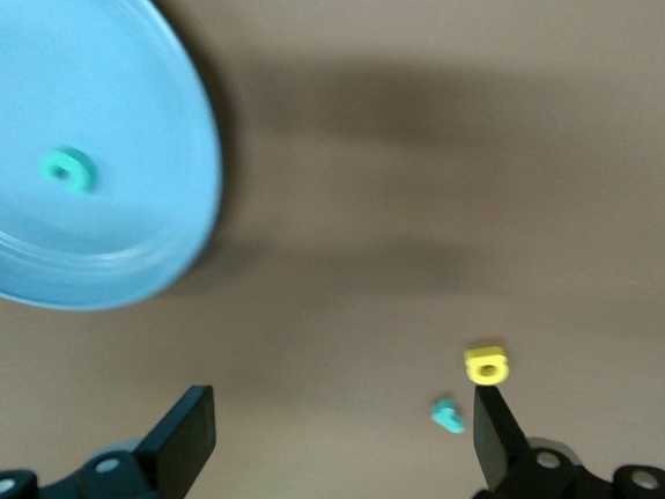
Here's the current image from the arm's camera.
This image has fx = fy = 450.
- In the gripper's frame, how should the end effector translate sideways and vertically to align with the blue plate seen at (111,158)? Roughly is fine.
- 0.13 m left, 0.09 m up
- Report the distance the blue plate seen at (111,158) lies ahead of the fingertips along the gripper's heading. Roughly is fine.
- 0.07 m
